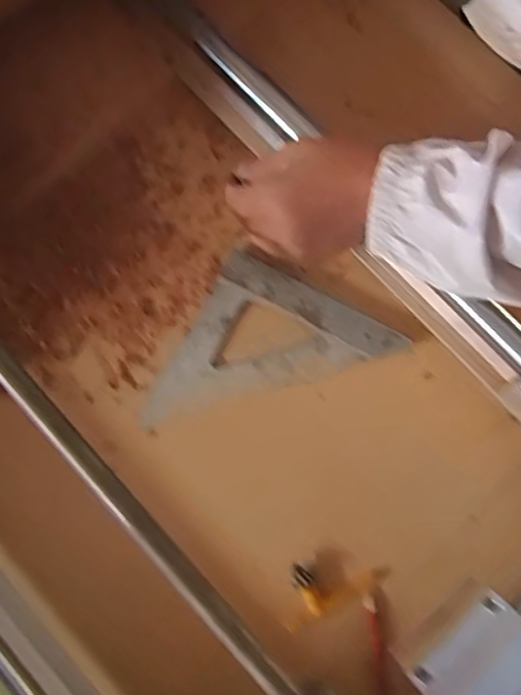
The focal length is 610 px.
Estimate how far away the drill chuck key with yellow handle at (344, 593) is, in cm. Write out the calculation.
Opposite edges: (291, 571), (390, 571)
Actual size ~ 8.3 cm
Apparent size = 390 - 291 = 99 px
Depth = focal length * actual size / apparent size = 610 * 8.3 / 99 = 51.1 cm
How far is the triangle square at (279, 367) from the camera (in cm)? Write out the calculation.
Opposite edges: (140, 422), (409, 340)
Actual size ~ 25.1 cm
Apparent size = sqrt((409 - 140)**2 + (422 - 340)**2) = 281 px
Depth = focal length * actual size / apparent size = 610 * 25.1 / 281 = 54.5 cm
